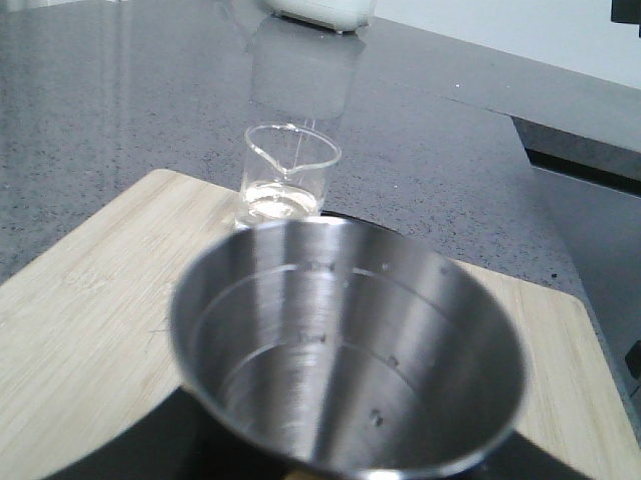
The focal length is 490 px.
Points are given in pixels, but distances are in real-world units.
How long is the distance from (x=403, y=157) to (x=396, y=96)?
0.203 meters

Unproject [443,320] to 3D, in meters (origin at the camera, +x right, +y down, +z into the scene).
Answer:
(0.027, 0.018, 0.109)

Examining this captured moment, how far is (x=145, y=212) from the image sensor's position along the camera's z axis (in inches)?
10.93

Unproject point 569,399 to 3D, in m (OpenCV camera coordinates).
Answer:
(0.114, 0.073, 0.232)

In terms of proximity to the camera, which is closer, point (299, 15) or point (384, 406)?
point (384, 406)

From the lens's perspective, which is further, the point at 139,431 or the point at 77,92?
the point at 77,92

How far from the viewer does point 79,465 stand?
0.201 ft

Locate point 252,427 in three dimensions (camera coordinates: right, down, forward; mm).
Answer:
(-16, 45, 121)

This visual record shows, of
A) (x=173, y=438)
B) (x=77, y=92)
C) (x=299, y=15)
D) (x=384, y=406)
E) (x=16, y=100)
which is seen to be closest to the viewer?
(x=173, y=438)

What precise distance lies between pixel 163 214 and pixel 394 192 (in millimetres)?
202

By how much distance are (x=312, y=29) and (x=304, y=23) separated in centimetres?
2.8

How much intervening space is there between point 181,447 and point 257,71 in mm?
589

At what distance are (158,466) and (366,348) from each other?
67 mm

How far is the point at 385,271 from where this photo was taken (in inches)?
4.60

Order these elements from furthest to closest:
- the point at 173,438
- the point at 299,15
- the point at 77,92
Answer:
the point at 299,15
the point at 77,92
the point at 173,438

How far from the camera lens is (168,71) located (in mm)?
530

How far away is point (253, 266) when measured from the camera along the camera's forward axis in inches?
4.36

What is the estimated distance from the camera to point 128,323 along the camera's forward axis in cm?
21.0

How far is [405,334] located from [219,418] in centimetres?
6.1

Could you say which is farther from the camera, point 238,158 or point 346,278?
point 238,158

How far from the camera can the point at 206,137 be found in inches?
16.41

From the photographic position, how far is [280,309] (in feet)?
0.391

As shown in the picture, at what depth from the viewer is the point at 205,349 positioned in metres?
0.099
